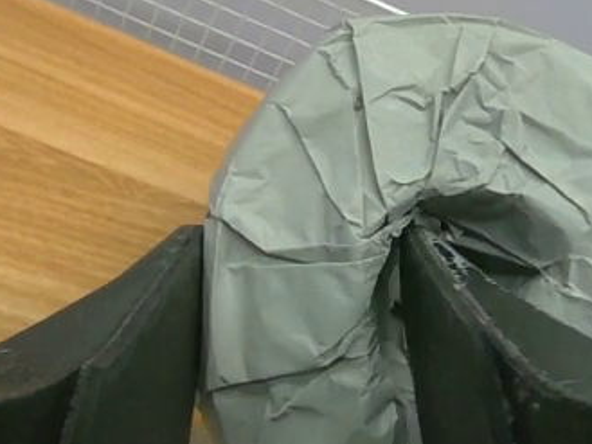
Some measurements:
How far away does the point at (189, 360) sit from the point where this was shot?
approximately 127 mm
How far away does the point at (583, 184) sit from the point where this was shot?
approximately 125 mm
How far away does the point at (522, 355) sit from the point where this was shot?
approximately 80 mm
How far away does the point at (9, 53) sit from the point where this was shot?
approximately 293 mm
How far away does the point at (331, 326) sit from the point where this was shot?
approximately 118 mm
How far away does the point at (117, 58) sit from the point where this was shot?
approximately 323 mm
